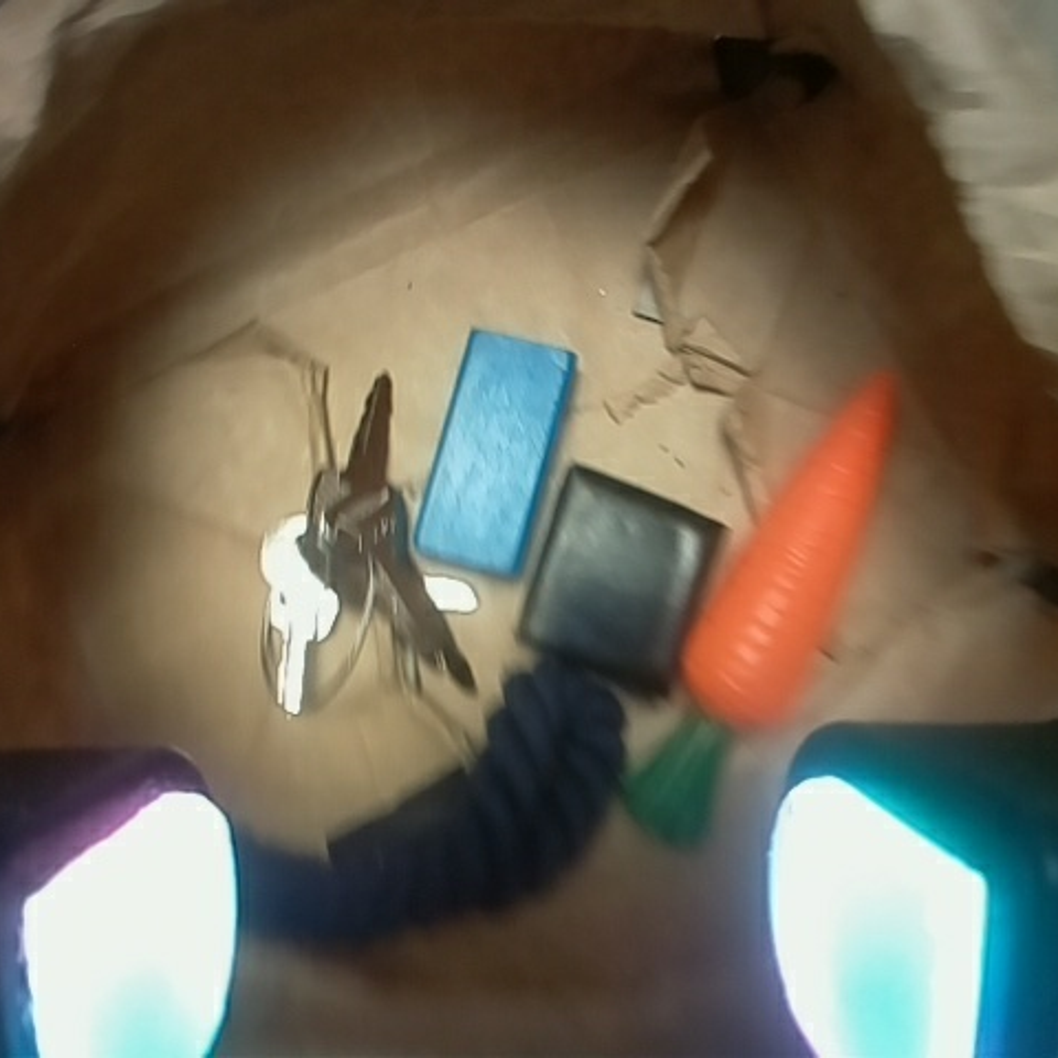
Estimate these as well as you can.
**From the camera's view, is the claim 'the blue block @ column 505, row 413 is not right of the toy carrot' mistaken?
1. no 2. yes**
1

**If the toy carrot were pushed directly toward the centre of the photo, which way would it move in the image, right or left?
1. left 2. right**
1

